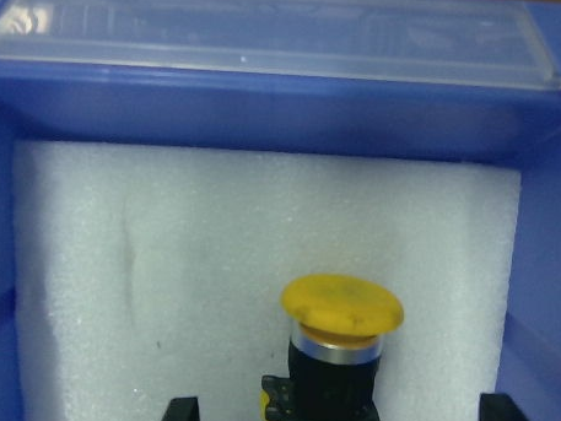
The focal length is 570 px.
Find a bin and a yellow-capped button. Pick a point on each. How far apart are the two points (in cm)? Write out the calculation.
Bin: at (527, 86), depth ~ 15.5 cm
Yellow-capped button: at (330, 303), depth ~ 17.0 cm
Gap in the image plane ~ 8.1 cm
Depth gap = 17.0 - 15.5 = 1.5 cm
Distance = sqrt(gap in the image plane**2 + depth gap**2) = sqrt(8.1**2 + 1.5**2) = 8.2 cm
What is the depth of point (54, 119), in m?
0.178
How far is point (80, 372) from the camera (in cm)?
20.0
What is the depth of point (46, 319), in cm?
19.7
